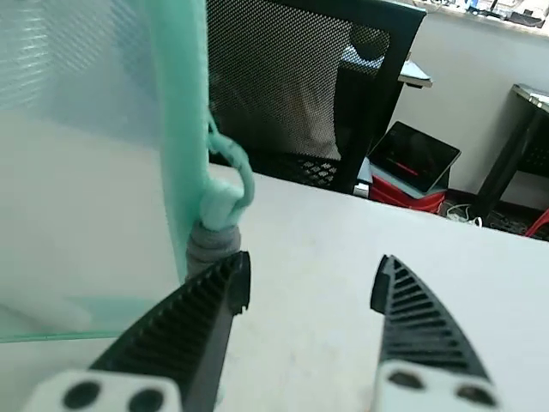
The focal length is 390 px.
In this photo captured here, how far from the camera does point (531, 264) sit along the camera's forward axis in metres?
0.438

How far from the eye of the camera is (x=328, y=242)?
0.393m

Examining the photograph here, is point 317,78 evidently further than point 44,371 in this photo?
Yes

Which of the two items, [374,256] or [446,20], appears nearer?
[374,256]

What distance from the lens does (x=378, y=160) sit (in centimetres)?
161.5

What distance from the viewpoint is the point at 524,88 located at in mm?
2009

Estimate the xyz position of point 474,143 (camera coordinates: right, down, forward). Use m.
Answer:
(1.094, -0.356, 2.213)

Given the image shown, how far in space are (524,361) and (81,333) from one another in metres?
0.331

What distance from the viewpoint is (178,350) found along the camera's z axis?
0.287 ft

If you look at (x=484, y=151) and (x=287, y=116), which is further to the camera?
(x=484, y=151)

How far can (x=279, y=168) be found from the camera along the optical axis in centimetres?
70.3

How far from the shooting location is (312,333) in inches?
11.32

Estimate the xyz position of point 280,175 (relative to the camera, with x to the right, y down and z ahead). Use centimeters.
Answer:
(-0.3, -5.7, 71.3)

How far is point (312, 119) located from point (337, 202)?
22.5 cm

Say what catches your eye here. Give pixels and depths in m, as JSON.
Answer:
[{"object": "dark tablet", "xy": [416, 158], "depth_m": 1.498}]

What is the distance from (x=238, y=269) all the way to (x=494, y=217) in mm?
2486

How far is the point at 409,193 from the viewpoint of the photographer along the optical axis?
1.412m
